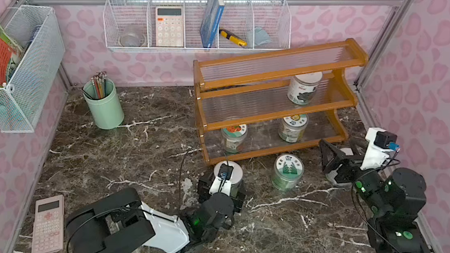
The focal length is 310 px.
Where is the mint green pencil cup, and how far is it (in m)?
(106, 113), 1.035 m
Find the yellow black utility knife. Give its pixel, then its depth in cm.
(230, 37), 97.2 cm
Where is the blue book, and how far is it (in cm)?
(211, 18), 89.6 cm
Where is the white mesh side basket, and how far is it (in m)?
(16, 106), 0.742 m
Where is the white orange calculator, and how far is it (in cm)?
(169, 19), 95.3 cm
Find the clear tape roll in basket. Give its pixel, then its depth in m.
(134, 38), 0.960 m
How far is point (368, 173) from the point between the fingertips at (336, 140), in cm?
11.9
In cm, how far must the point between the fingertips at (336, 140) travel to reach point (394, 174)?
19.0
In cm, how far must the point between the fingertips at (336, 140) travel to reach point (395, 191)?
20.8
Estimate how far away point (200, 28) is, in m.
1.018
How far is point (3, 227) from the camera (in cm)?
87.5
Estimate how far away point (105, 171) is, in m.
0.988
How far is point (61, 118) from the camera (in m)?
1.156
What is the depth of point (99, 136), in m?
1.081
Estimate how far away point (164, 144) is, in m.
1.059
